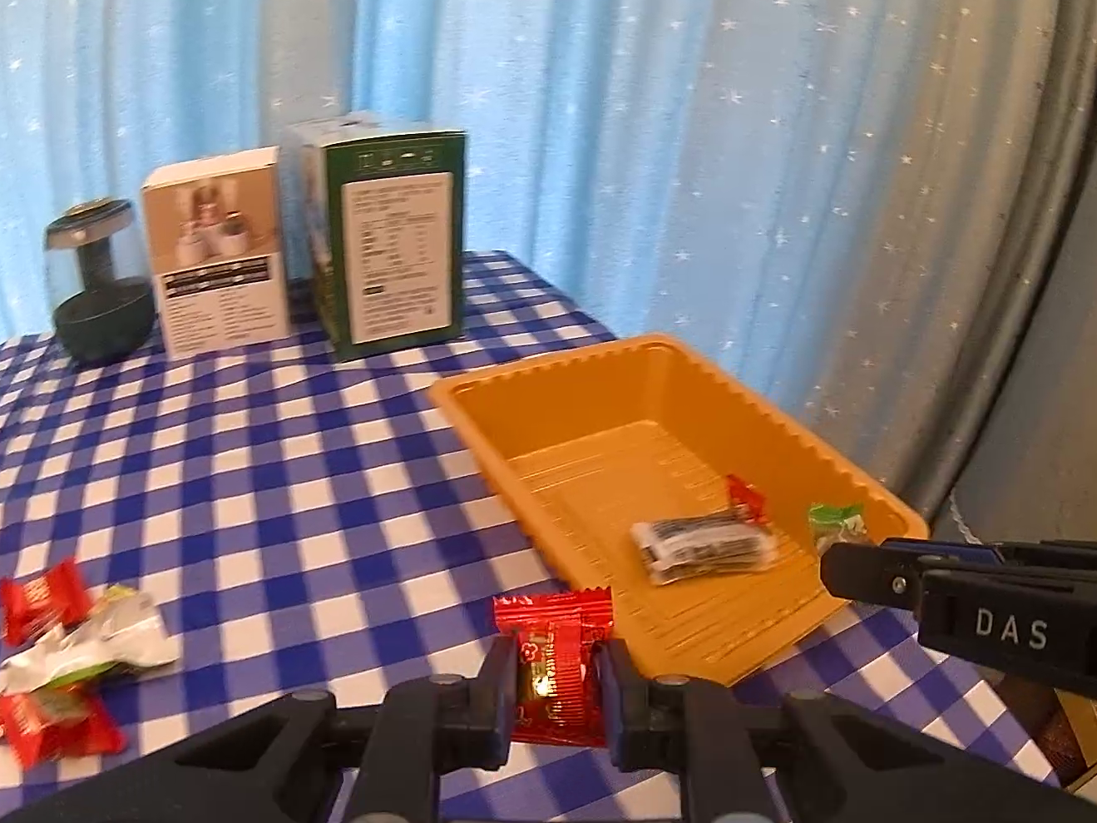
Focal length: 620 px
If I'm looking into the lens and want the dark jar moved next to the red wrapped candy @ [554, 666], do I move it to my right or left?
=> Left
If a robot cleared objects in order of distance from the camera, nearest first, would the red wrapped candy @ [554, 666] be cleared before the dark jar?
=> Yes
Laying a cloth over one half of the frame, right or left, which half leaves the small red candy @ [747, 498] uncovered?
=> Left
If the dark jar were slid straight toward the dark striped snack packet @ [704, 544], would it move left or right across the image?
=> Right
Starting from the middle of the photo, should the arm slide left or right to avoid the white-green wrapper?
=> Right
In standard image coordinates, is the x value of the white-green wrapper greater than half the image width?
=> No
